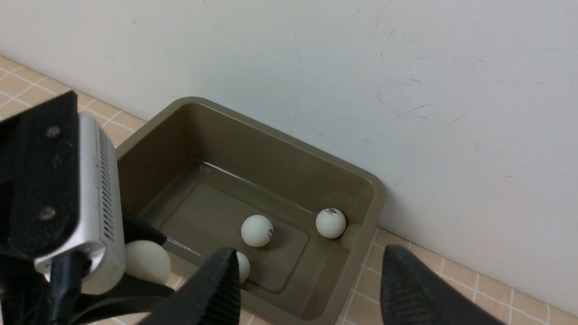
Please tell me the depth of the box at (378, 195) as seen from the camera. Measure in inches.
Answer: Depth: 19.6 inches.
how far past point (421, 64) is point (102, 28), depth-wise
Measure in inches.
Answer: Looks like 5.7 inches.
Can you tell me which is farther away, point (320, 240) or point (289, 56)?
Answer: Point (320, 240).
dist point (102, 28) to the box at (378, 195) in inches?
Answer: 16.7 inches or so.
Point (347, 152) — depth in inches?
Answer: Estimated at 20.5 inches.
Check whether point (226, 55) lies at a greater depth than point (323, 20).
Answer: yep
what's the real distance point (421, 64) to point (320, 240)
Measure in inches.
Answer: I get 10.2 inches.
